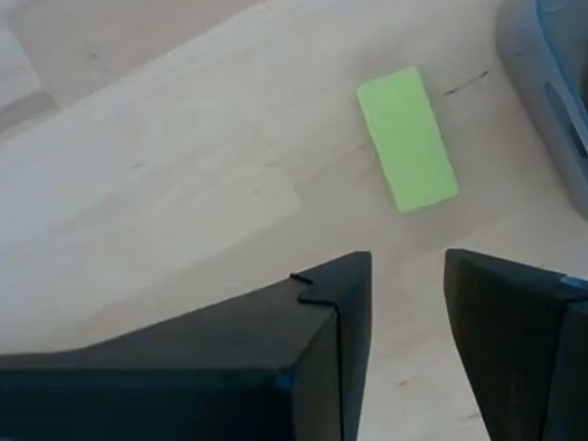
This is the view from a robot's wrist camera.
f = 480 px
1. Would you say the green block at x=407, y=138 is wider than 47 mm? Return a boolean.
false
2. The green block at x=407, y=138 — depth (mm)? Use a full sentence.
The depth of the green block at x=407, y=138 is 212 mm.
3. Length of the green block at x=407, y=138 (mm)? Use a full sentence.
The longest measurement of the green block at x=407, y=138 is around 61 mm.
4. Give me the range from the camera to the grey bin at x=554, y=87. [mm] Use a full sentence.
Relative to the camera, the grey bin at x=554, y=87 sits at a depth of 155 mm.
